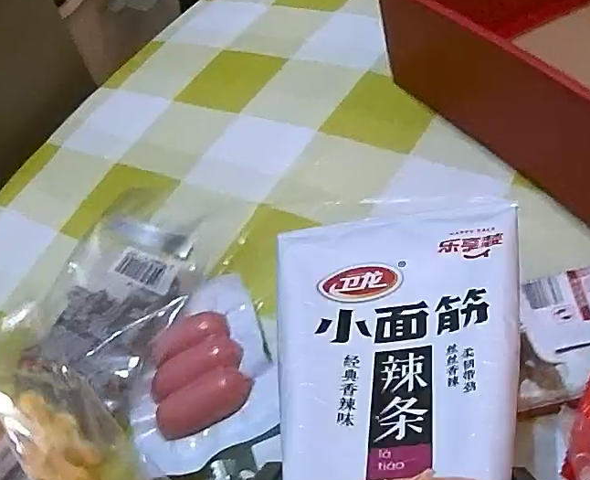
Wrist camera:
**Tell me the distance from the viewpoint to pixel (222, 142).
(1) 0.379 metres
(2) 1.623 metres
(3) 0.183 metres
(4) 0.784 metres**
1

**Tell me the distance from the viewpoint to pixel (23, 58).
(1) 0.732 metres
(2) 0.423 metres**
2

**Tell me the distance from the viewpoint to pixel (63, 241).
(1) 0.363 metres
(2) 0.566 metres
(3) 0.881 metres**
1

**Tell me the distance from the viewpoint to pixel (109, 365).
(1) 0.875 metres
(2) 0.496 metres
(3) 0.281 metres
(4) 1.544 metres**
3

